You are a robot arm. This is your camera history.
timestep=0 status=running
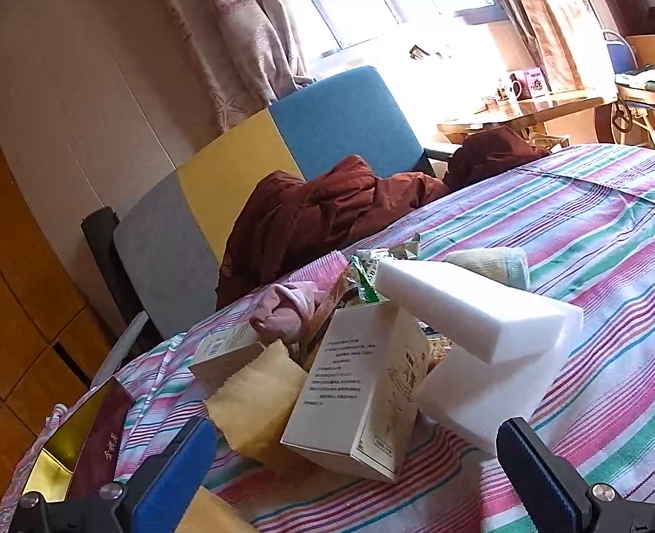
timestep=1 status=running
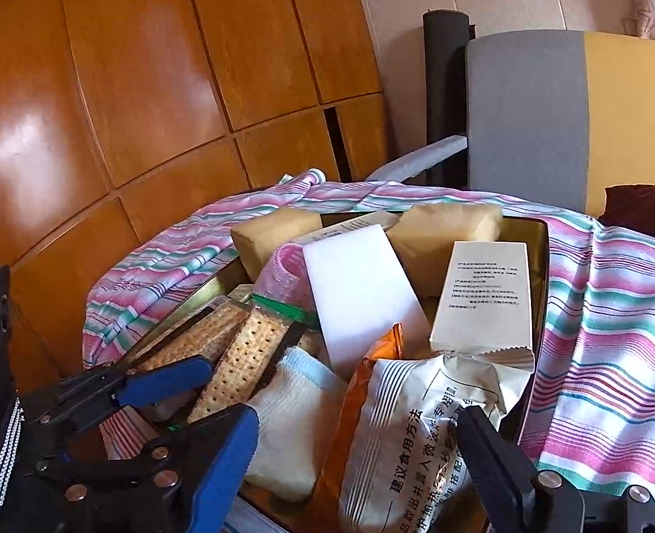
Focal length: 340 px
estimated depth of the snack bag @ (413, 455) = 10.2 centimeters
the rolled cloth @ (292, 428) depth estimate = 14.0 centimeters
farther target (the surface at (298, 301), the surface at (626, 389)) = The surface at (298, 301)
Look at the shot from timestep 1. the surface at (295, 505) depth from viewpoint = 13.8 centimeters
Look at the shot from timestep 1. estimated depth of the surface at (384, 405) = 11.8 centimeters
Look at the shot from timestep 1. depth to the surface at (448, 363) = 13.1 centimeters
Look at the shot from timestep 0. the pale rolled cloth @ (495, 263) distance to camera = 23.3 centimeters
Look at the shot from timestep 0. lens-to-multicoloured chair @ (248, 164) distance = 103.0 centimeters
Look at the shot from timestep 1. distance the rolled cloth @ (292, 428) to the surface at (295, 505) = 4.6 centimeters
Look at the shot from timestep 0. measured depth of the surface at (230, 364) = 29.8 centimeters
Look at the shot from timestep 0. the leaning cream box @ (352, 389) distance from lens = 16.1 centimeters
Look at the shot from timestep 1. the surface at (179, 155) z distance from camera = 83.9 centimeters
